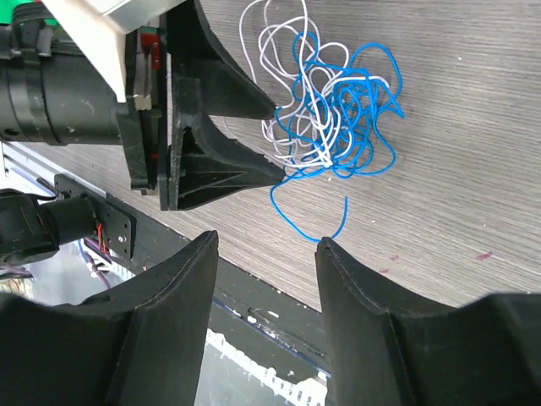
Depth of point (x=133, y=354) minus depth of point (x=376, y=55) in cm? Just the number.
-17.5

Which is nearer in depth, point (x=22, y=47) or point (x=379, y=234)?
point (x=22, y=47)

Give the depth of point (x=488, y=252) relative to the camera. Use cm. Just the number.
22.6

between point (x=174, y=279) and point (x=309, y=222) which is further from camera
point (x=309, y=222)

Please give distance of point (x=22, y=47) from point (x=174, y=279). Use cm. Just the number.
13.5

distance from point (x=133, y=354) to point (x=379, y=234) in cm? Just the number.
23.4

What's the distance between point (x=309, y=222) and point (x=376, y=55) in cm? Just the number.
14.5

